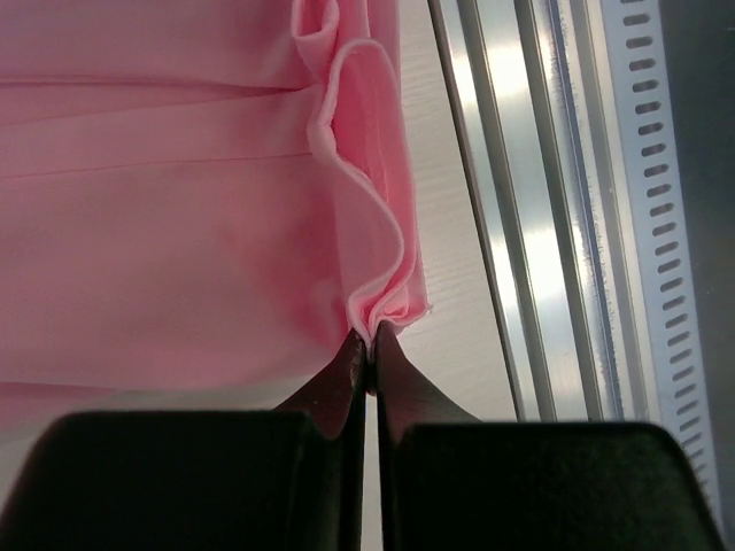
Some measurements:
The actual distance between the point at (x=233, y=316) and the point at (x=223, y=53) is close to 9.4 cm.
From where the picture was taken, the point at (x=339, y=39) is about 15.8 cm away.
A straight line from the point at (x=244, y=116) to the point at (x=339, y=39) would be 4.3 cm long.
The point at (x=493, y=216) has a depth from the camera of 21.3 cm.
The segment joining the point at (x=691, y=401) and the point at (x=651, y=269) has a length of 9.0 cm.
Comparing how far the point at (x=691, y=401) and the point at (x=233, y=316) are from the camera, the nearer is the point at (x=233, y=316).
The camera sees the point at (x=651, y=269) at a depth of 24.5 cm.
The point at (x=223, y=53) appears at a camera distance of 15.7 cm.
